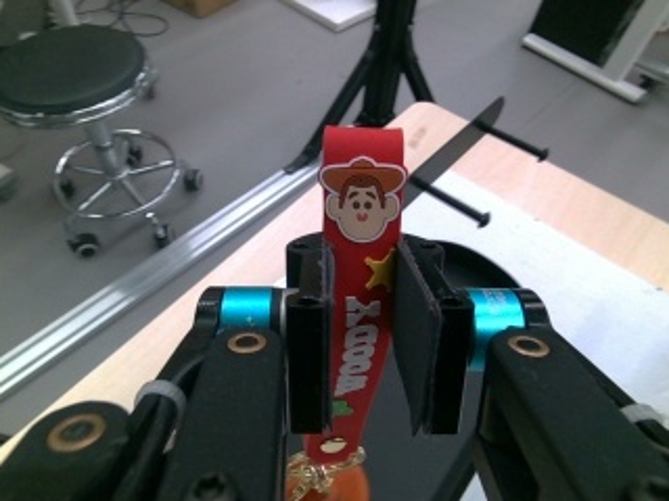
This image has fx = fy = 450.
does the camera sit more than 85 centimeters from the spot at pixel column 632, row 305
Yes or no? no
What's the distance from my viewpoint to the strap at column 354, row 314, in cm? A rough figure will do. Somewhere near 11 centimeters.
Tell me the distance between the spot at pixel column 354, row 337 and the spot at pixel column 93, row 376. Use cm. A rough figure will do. Straight line: 33 centimeters.
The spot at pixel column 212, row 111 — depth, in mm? About 1541 millimeters.
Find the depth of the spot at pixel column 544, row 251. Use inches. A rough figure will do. Looks like 18 inches.
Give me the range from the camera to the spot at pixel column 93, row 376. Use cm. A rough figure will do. 36 centimeters.
